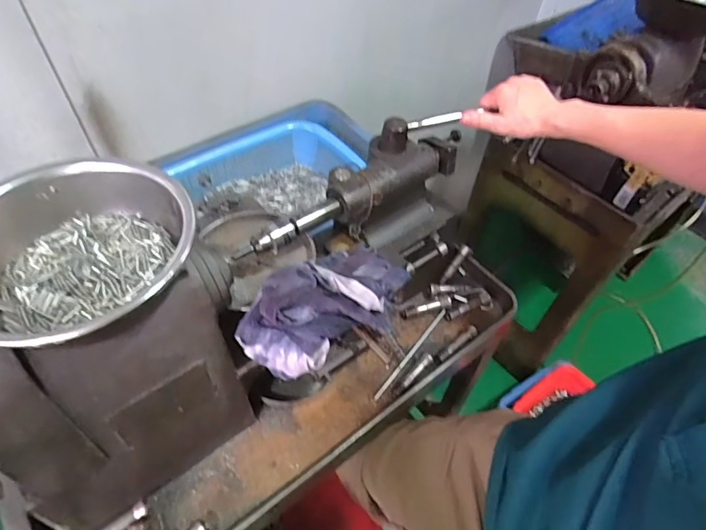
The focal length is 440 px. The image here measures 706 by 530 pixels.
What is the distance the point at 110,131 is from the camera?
747 millimetres

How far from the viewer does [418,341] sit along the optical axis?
681 millimetres

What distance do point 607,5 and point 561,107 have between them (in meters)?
0.80

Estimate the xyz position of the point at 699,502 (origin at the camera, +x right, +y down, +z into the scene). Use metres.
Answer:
(0.161, 0.110, 0.206)

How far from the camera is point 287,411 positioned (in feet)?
1.99

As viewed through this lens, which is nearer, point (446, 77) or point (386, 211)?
point (386, 211)

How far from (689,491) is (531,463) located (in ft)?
0.57

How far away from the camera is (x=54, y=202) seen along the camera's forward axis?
389 mm

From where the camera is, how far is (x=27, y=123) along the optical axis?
668mm

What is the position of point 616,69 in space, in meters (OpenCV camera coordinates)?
(0.429, -0.319, 0.724)

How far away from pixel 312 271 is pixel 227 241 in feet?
0.55

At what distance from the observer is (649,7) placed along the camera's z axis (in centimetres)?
68.2

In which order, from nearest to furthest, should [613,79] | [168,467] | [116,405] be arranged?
[116,405]
[168,467]
[613,79]

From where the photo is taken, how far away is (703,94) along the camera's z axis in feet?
2.89

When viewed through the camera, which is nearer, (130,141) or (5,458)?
(5,458)

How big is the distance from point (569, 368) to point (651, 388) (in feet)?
3.30

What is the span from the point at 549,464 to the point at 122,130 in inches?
31.09

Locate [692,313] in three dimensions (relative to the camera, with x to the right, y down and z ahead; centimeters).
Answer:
(125.6, 17.8, 164.1)

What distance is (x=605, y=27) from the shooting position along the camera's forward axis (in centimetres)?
105.5

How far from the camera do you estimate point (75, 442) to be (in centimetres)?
40.1

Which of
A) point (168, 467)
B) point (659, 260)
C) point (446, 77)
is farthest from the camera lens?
point (659, 260)

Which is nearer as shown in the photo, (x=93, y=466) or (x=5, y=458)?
(x=5, y=458)

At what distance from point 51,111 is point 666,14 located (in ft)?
3.15
